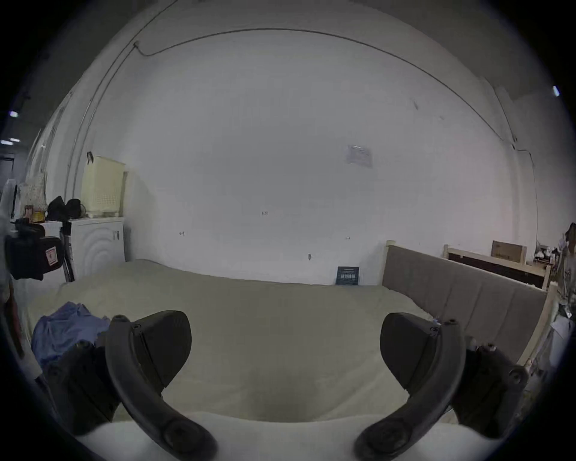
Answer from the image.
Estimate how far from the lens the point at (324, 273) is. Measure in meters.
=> The point at (324, 273) sits about 1.194 meters away.
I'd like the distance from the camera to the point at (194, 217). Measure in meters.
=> Estimated at 1.140 meters.
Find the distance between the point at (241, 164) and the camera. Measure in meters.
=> It's 1.130 meters away.
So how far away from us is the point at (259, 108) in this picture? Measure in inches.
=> Around 43.5 inches.
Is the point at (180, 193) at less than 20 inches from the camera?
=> no
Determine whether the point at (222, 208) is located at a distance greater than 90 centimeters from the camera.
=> yes
